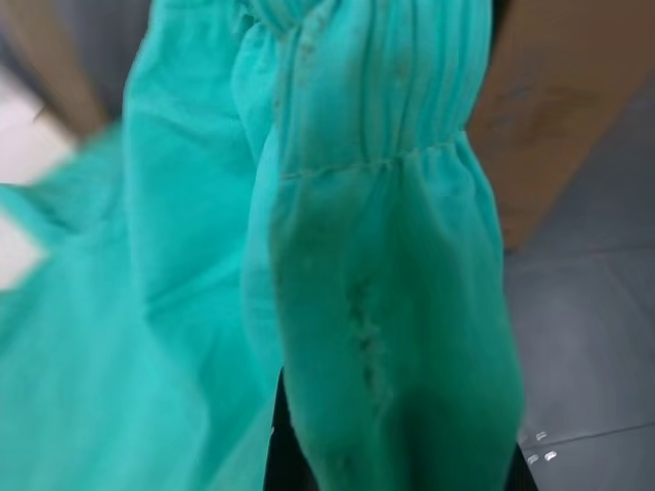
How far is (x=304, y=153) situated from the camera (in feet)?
0.21

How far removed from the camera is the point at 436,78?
0.07 metres

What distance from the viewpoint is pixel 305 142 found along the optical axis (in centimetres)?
6.3

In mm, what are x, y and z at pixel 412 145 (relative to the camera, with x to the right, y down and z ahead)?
(15, -17, 68)

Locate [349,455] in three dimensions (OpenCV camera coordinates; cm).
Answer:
(0.4, 3.3, 6.3)

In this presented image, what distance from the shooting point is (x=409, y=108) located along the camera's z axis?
0.07 meters

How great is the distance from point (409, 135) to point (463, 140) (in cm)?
1.2

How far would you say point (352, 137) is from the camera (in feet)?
0.21

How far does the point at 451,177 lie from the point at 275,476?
5.6cm

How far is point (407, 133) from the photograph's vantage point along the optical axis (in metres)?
0.07

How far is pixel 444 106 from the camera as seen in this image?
69mm

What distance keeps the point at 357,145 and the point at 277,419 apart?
45 mm

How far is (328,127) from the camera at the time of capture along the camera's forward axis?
0.06m

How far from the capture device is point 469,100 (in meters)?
0.07

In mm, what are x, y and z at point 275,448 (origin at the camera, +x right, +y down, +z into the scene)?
(-7, 31, 61)

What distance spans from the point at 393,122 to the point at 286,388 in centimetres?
4.6
